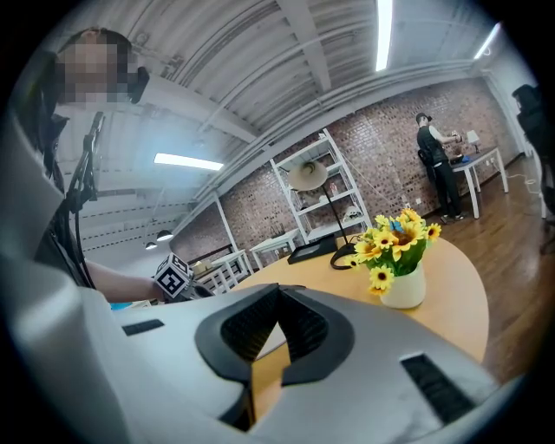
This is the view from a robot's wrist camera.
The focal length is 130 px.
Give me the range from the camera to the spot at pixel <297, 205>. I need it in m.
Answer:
About 2.623 metres
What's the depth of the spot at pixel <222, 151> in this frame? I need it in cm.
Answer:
About 262.2 centimetres
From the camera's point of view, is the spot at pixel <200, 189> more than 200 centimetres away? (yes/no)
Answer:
Yes
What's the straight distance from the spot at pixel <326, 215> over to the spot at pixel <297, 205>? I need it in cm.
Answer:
About 59.9 centimetres
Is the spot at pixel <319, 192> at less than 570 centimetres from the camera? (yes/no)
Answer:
Yes
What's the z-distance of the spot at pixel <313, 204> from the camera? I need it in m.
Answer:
About 2.450 metres
